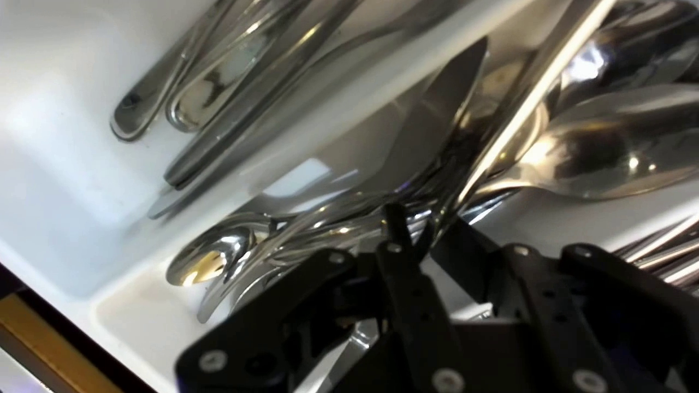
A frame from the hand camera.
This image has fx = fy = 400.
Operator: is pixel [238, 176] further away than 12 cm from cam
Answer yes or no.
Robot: Yes.
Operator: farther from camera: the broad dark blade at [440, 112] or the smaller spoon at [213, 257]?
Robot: The smaller spoon.
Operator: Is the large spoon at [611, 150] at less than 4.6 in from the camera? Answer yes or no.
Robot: No.
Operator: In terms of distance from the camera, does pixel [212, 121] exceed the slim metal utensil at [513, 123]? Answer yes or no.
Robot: Yes.
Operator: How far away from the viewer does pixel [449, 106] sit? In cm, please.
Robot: Approx. 15.5 cm.
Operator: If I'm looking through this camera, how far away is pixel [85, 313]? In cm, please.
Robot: Approx. 17.7 cm.
